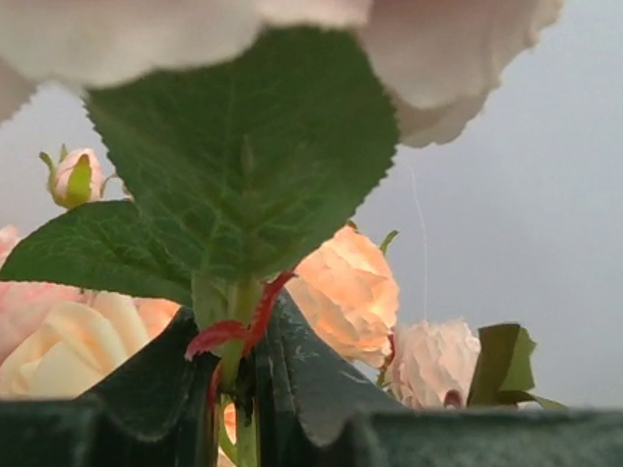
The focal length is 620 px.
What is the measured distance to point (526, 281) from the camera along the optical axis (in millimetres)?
644

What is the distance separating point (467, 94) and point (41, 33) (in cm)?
4.5

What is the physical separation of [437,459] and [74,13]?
5.2cm

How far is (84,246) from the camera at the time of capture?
0.102 metres

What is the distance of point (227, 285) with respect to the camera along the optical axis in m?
0.096

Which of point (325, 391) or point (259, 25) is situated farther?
point (325, 391)

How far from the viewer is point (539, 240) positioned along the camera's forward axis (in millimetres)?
637

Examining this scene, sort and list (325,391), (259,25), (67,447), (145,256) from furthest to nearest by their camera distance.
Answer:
1. (145,256)
2. (325,391)
3. (259,25)
4. (67,447)

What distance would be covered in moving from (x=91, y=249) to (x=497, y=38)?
71 millimetres

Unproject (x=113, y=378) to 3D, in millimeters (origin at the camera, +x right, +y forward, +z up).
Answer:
(-28, 86, -20)

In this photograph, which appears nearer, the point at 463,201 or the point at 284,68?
the point at 284,68

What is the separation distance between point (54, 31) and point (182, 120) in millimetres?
18

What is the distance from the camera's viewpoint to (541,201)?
63.3 centimetres

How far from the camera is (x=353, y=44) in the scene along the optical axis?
6.8cm

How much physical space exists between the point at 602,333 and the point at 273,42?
0.647 meters

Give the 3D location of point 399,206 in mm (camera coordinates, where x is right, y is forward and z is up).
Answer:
(91, 665, 29)

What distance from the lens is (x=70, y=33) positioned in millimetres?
59

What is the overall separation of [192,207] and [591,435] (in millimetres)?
60

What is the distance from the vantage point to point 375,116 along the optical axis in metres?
0.075

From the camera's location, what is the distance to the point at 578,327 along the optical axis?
2.095 ft

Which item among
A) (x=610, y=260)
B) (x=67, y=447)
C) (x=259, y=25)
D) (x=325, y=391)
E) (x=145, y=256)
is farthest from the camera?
(x=610, y=260)

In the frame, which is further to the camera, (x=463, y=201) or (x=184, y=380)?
(x=463, y=201)

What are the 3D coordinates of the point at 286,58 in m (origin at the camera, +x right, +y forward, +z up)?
(-0.003, 0.067, 0.019)
